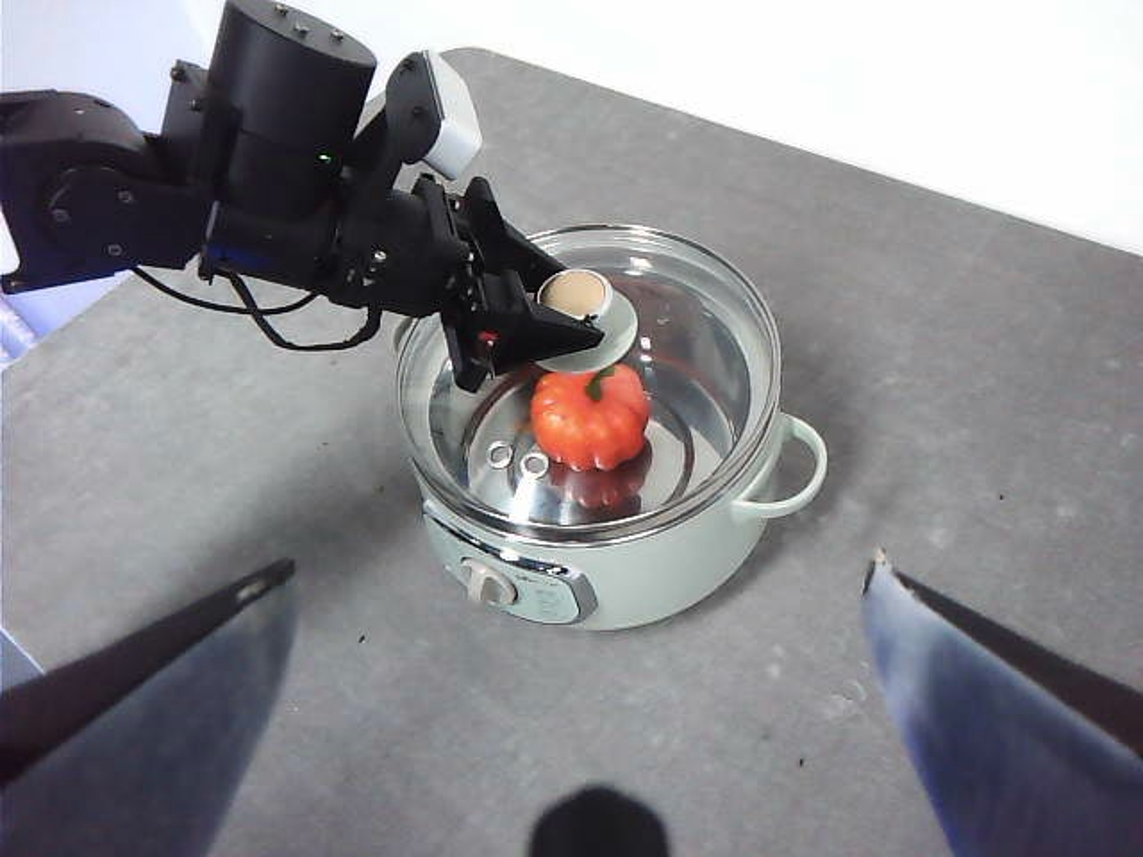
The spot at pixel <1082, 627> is 0.000 m above the table.
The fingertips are 0.398 m off the table.
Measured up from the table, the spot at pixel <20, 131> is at 0.371 m.
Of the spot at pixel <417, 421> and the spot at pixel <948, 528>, the spot at pixel <948, 528> is lower.
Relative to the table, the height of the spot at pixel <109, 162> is 0.350 m.
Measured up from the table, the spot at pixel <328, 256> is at 0.283 m.
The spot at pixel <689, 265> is 0.134 m above the table.
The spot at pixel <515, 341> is 0.200 m above the table.
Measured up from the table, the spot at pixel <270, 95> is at 0.356 m.
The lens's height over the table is 0.521 m.
